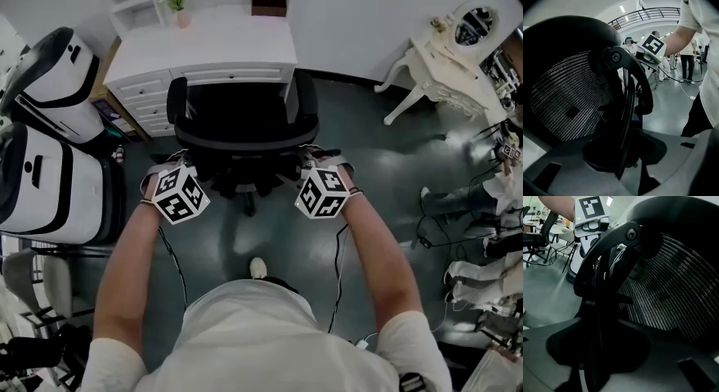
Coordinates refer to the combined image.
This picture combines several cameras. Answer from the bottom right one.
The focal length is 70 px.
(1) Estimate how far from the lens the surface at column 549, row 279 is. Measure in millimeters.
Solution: Estimated at 866 mm.
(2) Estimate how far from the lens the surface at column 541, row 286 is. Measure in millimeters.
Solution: Estimated at 722 mm.
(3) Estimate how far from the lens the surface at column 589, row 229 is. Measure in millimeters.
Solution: Estimated at 133 mm.
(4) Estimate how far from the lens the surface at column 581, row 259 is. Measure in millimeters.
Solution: Estimated at 955 mm.
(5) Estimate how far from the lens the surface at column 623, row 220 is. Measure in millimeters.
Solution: Estimated at 1210 mm.
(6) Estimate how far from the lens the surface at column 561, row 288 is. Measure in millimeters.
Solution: Estimated at 981 mm.
